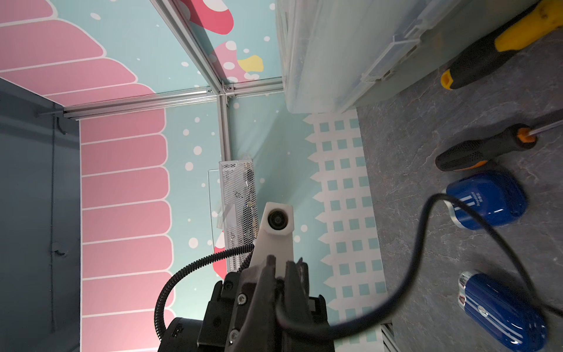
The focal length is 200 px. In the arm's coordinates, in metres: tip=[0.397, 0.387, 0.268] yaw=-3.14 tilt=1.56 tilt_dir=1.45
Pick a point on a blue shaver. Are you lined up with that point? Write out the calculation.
Blue shaver: pixel (487, 198)
Going straight down, the gripper lands: right of the picture
Error right in the picture ~ 0.042 m (measured parallel to the ground, though from here the point appears left of the landing spot)
Error up in the picture ~ -0.118 m
Picture right, in the arm's axes = (cos(yaw), sin(yaw)) = (cos(-3.14), sin(-3.14)) = (-1.000, -0.002)
Picture up, in the arm's axes = (-sin(yaw), cos(yaw)) = (0.002, -1.000)
Move = error right * picture right + error up * picture up = 0.042 * (-1.000, -0.002) + (-0.118) * (0.002, -1.000) = (-0.042, 0.118) m
Target = tip + move = (0.397, 0.387) + (-0.042, 0.118) = (0.355, 0.505) m
Distance to move = sqrt((-0.042)**2 + 0.118**2) = 0.125 m
Lined up (within 0.02 m)? 0.125 >= 0.02, so no
